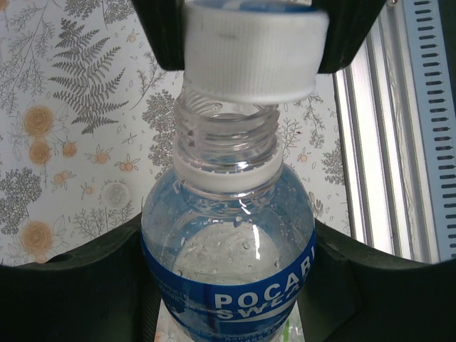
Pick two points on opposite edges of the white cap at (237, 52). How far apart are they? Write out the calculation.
True span ≈ 2.7 cm
Edge pixels: (184, 52), (323, 52)
Span in pixels = 323 - 184 = 139 px
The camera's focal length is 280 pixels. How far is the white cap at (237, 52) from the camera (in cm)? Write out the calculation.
Distance = focal length · true span / span in pixels = 280 · 2.7 / 139 = 5.4 cm
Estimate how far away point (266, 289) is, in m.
0.081
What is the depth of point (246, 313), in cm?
8.4
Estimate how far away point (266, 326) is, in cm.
9.2
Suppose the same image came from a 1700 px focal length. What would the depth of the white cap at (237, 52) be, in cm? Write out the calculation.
Distance = focal length · true span / span in pixels = 1700 · 2.7 / 139 = 33.0 cm
